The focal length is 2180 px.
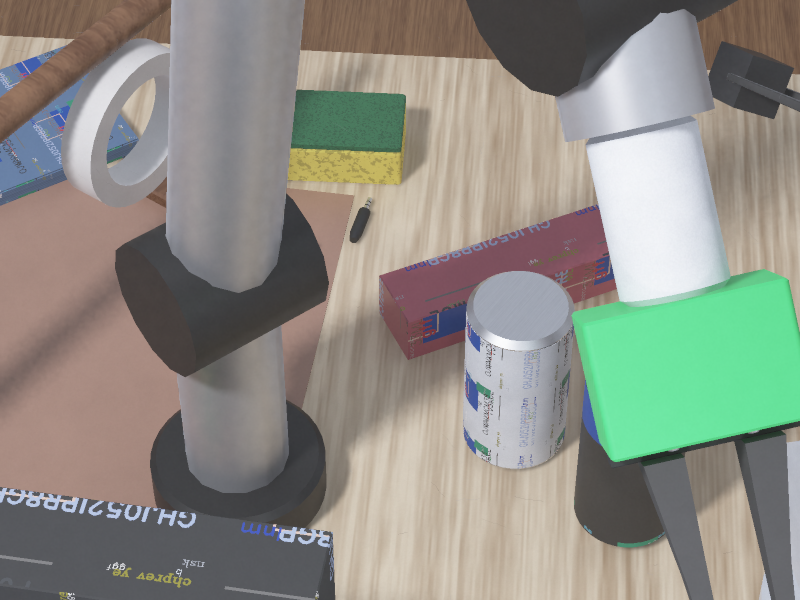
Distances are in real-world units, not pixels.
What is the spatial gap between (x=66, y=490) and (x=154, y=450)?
0.067m

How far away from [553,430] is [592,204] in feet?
0.786

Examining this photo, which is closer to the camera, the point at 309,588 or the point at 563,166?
the point at 309,588

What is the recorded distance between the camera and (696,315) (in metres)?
0.892

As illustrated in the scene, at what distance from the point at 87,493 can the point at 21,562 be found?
37.0 cm

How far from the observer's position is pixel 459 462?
1.393 meters

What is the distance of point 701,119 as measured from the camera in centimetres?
161.3

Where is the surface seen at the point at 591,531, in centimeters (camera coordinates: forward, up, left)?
(134.4, -14.3, -11.8)

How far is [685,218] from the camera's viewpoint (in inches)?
35.21

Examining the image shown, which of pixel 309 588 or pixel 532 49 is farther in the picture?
pixel 309 588

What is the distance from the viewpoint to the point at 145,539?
1.014 metres

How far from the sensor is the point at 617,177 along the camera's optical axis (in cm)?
89.7

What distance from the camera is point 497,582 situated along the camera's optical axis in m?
1.330

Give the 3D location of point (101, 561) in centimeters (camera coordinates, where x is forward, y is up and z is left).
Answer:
(100.6, -12.1, 13.8)

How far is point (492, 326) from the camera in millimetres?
1308

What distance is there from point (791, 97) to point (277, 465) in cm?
38.6

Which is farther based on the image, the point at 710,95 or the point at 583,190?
the point at 583,190
